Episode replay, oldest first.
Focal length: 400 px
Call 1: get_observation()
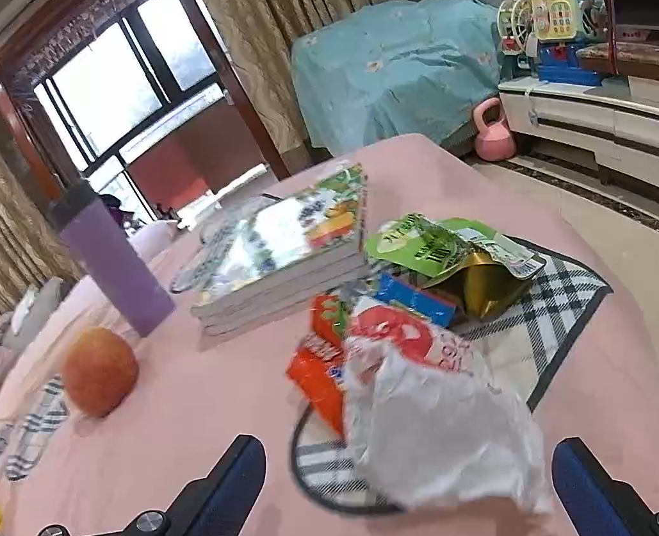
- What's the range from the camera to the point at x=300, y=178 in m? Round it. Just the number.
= 0.6
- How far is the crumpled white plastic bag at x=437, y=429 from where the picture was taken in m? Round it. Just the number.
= 0.1
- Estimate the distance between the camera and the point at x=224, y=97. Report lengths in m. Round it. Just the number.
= 3.4
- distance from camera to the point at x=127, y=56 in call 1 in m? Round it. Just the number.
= 3.0
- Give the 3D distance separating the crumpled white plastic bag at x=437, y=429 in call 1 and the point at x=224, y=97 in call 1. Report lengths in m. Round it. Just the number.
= 3.8
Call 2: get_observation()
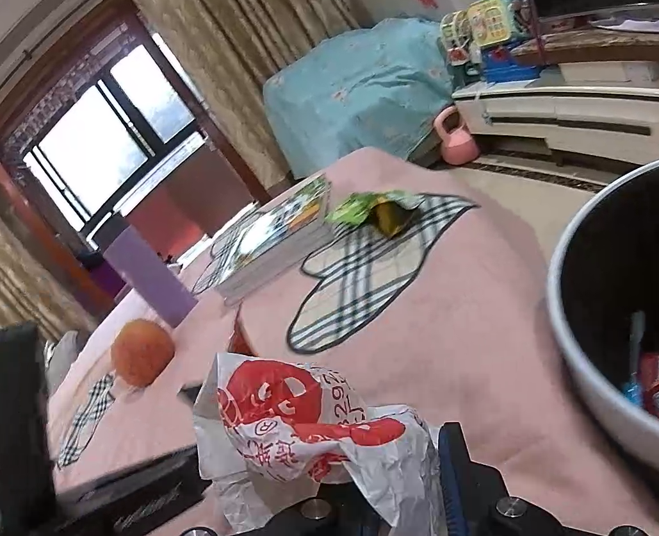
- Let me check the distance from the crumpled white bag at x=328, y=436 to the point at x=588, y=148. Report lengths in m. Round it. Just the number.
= 1.3
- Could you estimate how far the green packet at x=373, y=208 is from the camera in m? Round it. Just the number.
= 0.3
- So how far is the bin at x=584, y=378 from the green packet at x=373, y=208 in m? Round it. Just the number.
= 0.2
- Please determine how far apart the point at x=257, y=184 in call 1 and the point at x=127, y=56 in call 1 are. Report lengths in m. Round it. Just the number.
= 1.9
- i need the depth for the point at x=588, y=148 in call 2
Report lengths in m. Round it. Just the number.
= 1.0
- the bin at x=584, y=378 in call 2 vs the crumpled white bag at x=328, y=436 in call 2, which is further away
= bin
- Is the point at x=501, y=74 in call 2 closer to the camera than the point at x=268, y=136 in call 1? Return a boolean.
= true
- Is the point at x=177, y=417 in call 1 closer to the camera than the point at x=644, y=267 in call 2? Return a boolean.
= false
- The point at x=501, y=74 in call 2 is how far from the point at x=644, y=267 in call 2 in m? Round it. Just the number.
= 1.3
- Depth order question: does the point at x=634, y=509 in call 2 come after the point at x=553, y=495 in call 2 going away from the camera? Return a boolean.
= false
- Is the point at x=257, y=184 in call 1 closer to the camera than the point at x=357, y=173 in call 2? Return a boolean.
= false
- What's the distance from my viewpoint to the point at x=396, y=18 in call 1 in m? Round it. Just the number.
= 1.5
